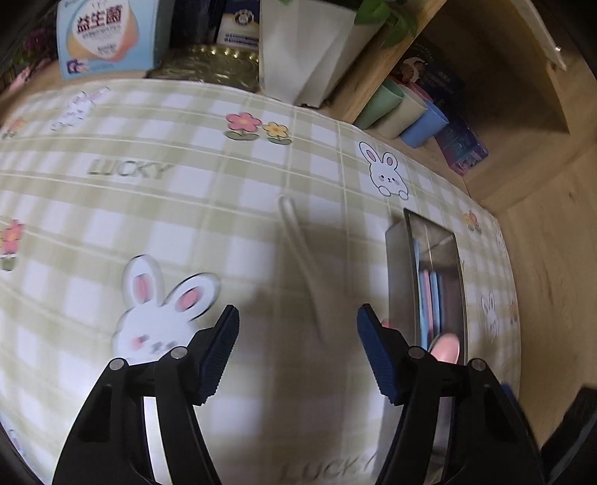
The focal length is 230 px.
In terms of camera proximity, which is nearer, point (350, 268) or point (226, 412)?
point (226, 412)

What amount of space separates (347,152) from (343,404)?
28.2cm

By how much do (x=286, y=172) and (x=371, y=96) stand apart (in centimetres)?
17.9

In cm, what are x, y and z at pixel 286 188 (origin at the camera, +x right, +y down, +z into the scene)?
(-1.0, -5.7, 21.7)

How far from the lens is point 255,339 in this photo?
0.155 m

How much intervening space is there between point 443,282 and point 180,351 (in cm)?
27.3

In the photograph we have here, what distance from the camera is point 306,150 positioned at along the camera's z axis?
25.0cm

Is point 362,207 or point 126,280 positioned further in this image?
point 362,207

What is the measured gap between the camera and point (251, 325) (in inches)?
6.23

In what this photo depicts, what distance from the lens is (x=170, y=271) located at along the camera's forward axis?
151mm

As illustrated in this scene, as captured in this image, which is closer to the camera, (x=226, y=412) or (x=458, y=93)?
(x=226, y=412)

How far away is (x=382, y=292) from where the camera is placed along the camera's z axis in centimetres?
21.2

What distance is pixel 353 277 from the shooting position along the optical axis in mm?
206

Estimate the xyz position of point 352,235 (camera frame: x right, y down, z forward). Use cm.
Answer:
(5.6, -1.3, 22.4)

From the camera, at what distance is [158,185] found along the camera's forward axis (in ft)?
0.559

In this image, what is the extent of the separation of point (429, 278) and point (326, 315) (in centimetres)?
14.7

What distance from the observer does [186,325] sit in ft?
0.462
